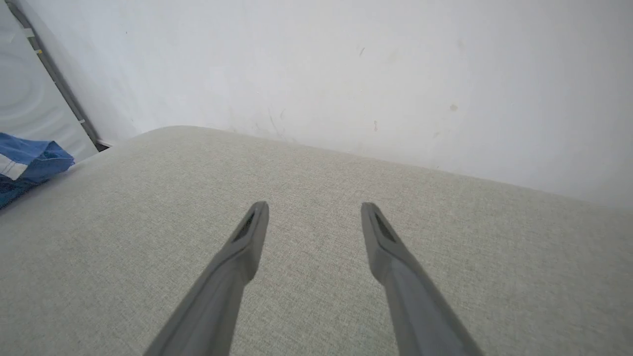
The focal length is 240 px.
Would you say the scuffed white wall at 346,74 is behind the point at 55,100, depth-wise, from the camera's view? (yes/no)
No
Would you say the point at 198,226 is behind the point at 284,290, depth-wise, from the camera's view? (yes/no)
Yes
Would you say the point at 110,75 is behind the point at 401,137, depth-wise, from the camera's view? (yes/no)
Yes
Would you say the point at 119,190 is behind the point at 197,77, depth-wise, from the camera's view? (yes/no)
No
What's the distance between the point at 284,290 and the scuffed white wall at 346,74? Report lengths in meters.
Roughly 0.397 metres
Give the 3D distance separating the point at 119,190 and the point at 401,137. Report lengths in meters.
Roughly 0.458 metres
